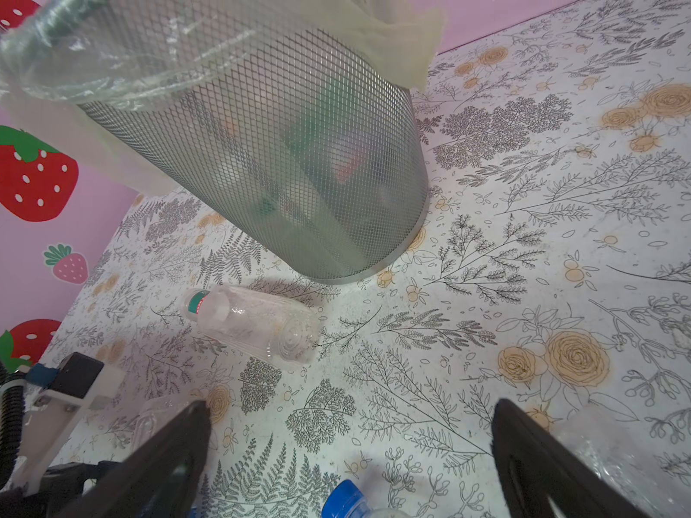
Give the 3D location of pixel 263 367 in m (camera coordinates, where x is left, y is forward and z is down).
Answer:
(0.096, 0.345, 0.119)

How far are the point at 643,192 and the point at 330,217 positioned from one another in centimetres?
28.0

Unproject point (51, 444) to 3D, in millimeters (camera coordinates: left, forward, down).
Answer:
(210, 213, 124)

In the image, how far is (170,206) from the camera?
658mm

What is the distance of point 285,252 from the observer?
29.5 cm

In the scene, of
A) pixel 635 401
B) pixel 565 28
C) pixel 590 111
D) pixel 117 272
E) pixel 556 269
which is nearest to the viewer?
pixel 635 401

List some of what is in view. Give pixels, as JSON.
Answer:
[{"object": "grey mesh bin", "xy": [301, 156]}]

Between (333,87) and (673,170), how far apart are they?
0.309 meters

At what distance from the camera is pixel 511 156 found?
33.0 centimetres

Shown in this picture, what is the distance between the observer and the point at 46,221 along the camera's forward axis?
2.171ft

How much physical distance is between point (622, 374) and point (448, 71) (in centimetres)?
43.9

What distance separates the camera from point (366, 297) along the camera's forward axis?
12.90 inches

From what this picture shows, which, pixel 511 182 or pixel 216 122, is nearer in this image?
pixel 216 122

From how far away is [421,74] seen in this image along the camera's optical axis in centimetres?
22.9

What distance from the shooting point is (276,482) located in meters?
0.277

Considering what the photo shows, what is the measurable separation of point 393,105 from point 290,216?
11.4 cm

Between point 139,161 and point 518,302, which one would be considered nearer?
point 139,161

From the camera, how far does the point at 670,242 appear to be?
0.228 m
